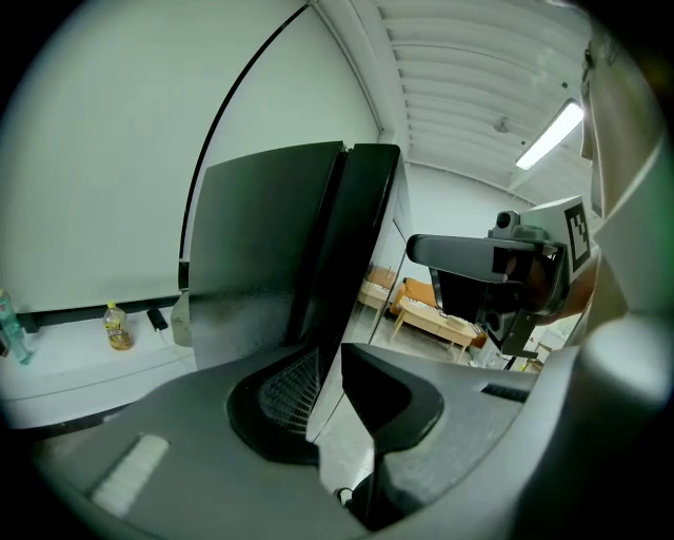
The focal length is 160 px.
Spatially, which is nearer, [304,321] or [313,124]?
[304,321]

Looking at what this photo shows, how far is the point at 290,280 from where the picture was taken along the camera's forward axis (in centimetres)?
12.7

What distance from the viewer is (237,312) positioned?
0.508 feet

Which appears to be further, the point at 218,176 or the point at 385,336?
the point at 385,336

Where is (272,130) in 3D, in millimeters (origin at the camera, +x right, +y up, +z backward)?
(-352, 773, -699)

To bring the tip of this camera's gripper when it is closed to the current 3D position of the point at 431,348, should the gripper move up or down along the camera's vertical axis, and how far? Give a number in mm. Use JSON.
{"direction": "down", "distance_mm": 991}

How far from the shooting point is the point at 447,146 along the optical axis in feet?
5.984

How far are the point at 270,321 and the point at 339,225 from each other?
104 millimetres

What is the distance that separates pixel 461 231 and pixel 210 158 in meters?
3.272

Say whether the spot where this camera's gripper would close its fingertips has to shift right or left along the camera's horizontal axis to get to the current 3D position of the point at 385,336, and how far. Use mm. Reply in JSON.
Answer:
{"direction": "right", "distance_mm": 605}

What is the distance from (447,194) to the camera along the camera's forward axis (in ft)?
7.594

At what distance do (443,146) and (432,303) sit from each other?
2.534 meters

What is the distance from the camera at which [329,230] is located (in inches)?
4.88

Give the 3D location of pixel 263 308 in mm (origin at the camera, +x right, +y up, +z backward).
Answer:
(-66, -39, -138)

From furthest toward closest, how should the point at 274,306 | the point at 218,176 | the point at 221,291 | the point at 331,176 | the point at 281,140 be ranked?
the point at 281,140 → the point at 218,176 → the point at 221,291 → the point at 274,306 → the point at 331,176

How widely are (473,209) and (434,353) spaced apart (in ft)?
8.056

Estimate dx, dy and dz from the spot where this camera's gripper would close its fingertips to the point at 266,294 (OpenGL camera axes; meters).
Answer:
(-0.069, 0.028, -0.026)

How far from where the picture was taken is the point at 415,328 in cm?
216.2

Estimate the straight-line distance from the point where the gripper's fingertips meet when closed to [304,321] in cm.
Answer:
3.6

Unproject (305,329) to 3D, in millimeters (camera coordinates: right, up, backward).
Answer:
(-23, -51, -123)

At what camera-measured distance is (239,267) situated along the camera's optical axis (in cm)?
15.3

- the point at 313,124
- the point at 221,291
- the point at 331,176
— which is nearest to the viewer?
the point at 331,176

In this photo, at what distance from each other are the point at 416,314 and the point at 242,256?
5.780 ft

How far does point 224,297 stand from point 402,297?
91.65 inches

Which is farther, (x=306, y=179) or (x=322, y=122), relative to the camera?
(x=322, y=122)

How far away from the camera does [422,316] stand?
150.9 cm

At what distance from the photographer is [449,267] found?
117 mm
